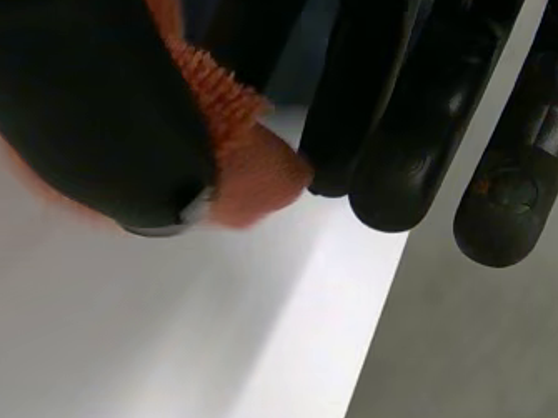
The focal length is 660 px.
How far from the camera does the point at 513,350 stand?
2.795 ft

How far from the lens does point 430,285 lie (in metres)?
0.842

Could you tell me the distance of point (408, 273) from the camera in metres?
0.844

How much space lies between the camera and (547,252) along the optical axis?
2.478ft

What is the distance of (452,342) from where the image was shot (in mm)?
881

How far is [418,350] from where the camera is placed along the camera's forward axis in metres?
0.910

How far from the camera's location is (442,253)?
2.655 feet

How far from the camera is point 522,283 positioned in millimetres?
791

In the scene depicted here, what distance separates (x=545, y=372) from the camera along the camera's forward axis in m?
0.852
